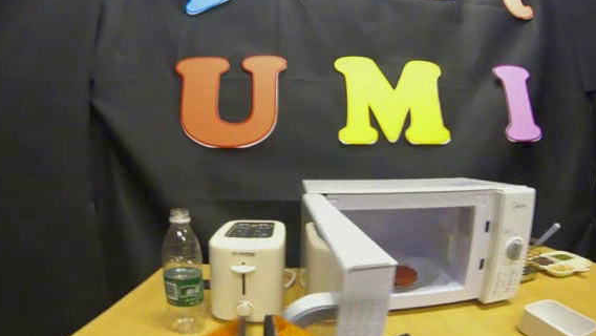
Prompt: depth check: the surface at column 448, row 135 beyond the surface at column 515, row 195? Yes or no?
Response: Yes.

Prompt: depth from camera for the surface at column 394, row 143
Response: The depth is 91.9 cm.

Prompt: The surface at column 455, row 93 is how far from the surface at column 247, row 133?
Response: About 64.3 cm, straight-line.

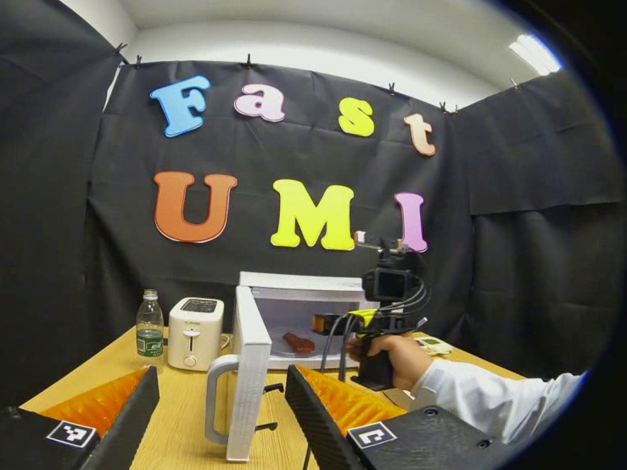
Prompt: depth check: the surface at column 236, row 439 beyond the surface at column 303, row 165? Yes or no?
Response: No.

Prompt: depth from camera for the surface at column 343, row 214
Response: The depth is 108.5 cm.

Prompt: The surface at column 80, row 143 is how far from the surface at column 343, row 214?
Response: About 104.1 cm, straight-line.

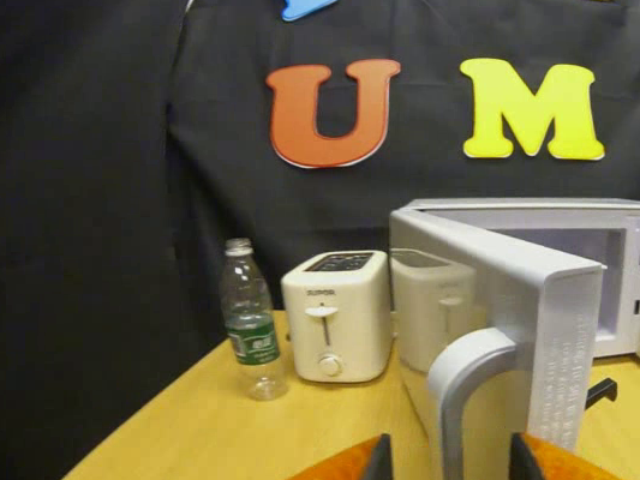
Prompt: depth check: the surface at column 227, row 456 beyond the surface at column 348, row 287? Yes or no?
Response: No.

Prompt: depth from camera for the surface at column 360, row 112
Response: The depth is 82.6 cm.

Prompt: The surface at column 323, row 59 is how far from the surface at column 477, row 221?
Response: About 67.9 cm, straight-line.

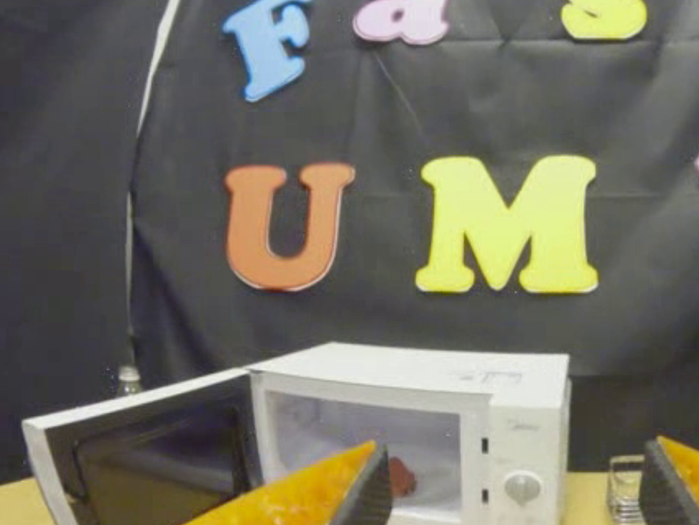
Prompt: depth check: the surface at column 143, row 283 beyond the surface at column 657, row 74? Yes or no?
Response: Yes.

Prompt: depth from camera for the surface at column 135, row 155
Response: The depth is 124.3 cm.

Prompt: The surface at column 143, row 283 is how far from the surface at column 423, row 209?
Response: About 69.8 cm, straight-line.

